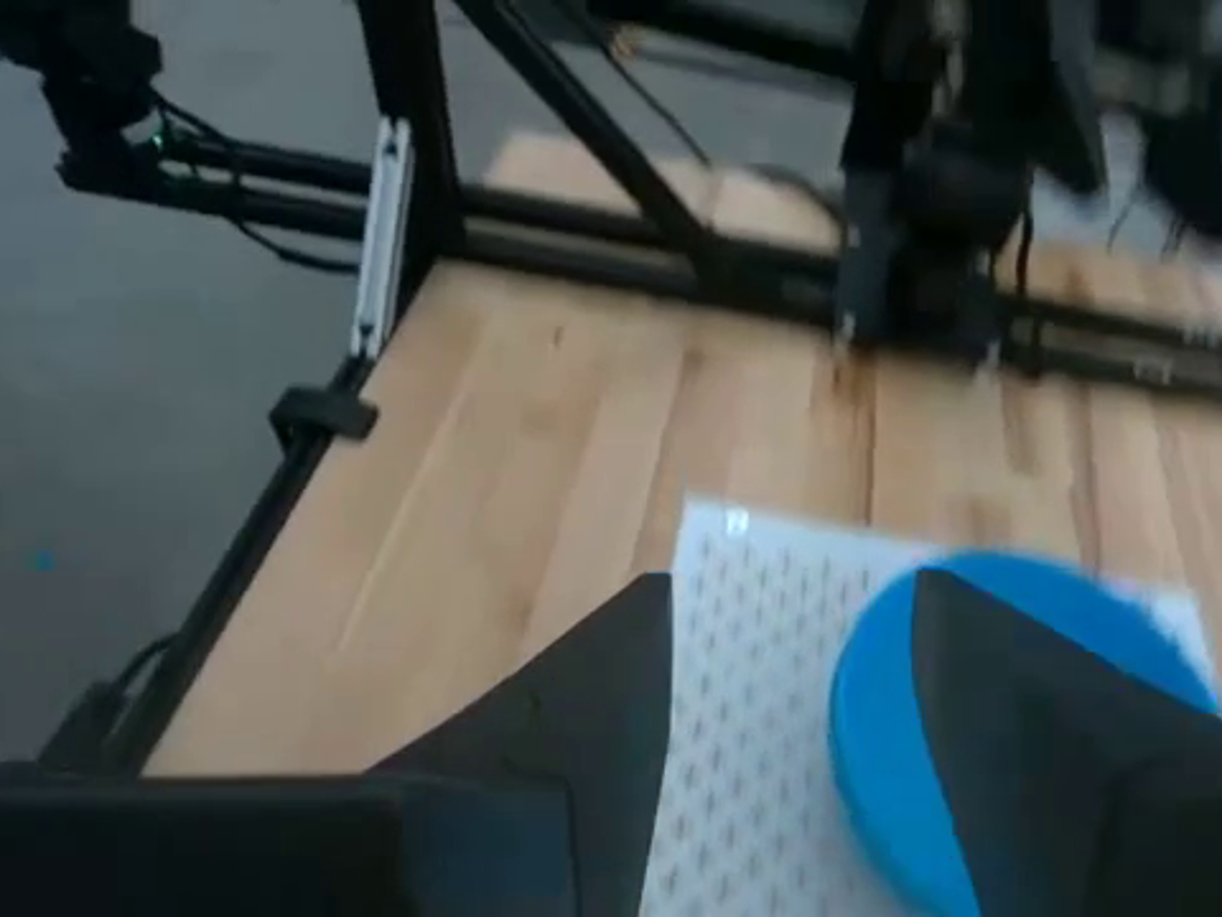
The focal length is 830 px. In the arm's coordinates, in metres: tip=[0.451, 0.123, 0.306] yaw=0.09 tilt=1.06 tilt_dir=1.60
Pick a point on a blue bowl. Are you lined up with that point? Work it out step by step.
Blue bowl: pixel (887, 724)
Where the gripper would land if it went straight down: below the picture
Gap right in the picture: about 0.051 m
Gap up in the picture: about 0.038 m
Picture right, in the arm's axes = (cos(yaw), sin(yaw)) = (cos(0.09), sin(0.09)) = (0.996, 0.090)
Picture up, in the arm's axes = (-sin(yaw), cos(yaw)) = (-0.090, 0.996)
Move = gap right * picture right + gap up * picture up = 0.051 * (0.996, 0.090) + 0.038 * (-0.090, 0.996) = (0.047, 0.042) m
Target = tip + move = (0.451, 0.123) + (0.047, 0.042) = (0.498, 0.165) m
Length of the move = sqrt(0.047^2 + 0.042^2) = 0.063 m
Lined up (within 0.02 m)? 0.063 >= 0.02, so no
